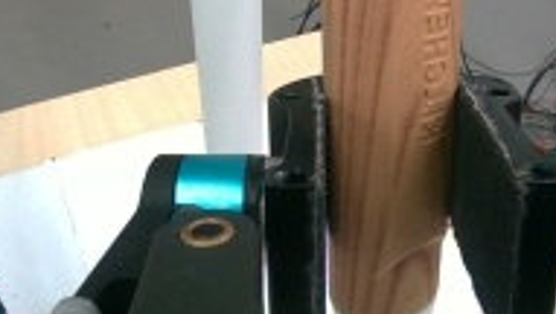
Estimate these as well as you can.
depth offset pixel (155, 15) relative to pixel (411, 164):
66.2 inches
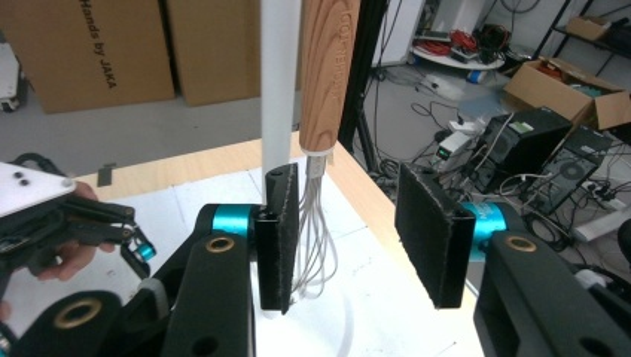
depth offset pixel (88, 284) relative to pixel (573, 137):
-41.0 inches
